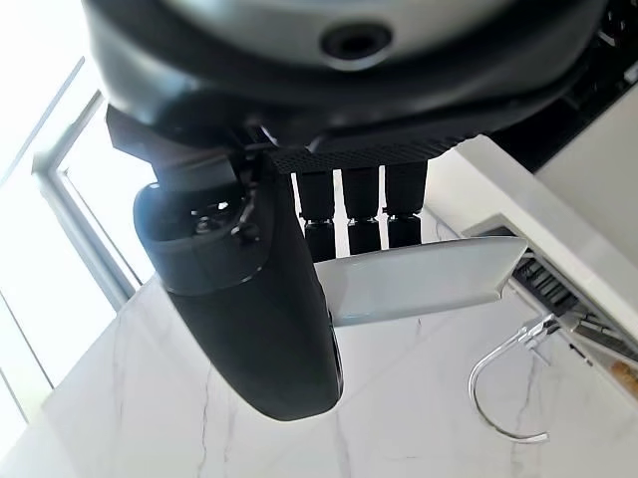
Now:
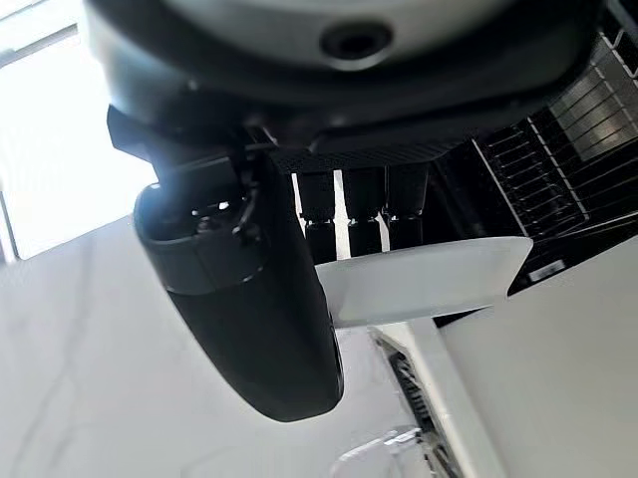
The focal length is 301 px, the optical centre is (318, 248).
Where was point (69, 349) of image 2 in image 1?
hidden
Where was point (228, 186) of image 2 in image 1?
on the gripper
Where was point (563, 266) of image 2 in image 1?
out of view
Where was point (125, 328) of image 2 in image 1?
hidden
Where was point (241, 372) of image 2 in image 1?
on the gripper
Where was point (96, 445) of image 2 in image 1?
hidden
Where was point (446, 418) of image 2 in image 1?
[574, 260]
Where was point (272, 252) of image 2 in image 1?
on the gripper
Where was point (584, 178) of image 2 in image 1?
out of view
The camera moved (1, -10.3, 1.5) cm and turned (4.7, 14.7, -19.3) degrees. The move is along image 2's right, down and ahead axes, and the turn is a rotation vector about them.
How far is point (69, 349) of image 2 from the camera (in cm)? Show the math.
In image 1: hidden, so can't triangulate
Estimated depth ≈ 89.3 cm
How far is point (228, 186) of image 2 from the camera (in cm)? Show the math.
In image 1: it moves with the camera, so can't triangulate
Estimated depth ≈ 6.3 cm
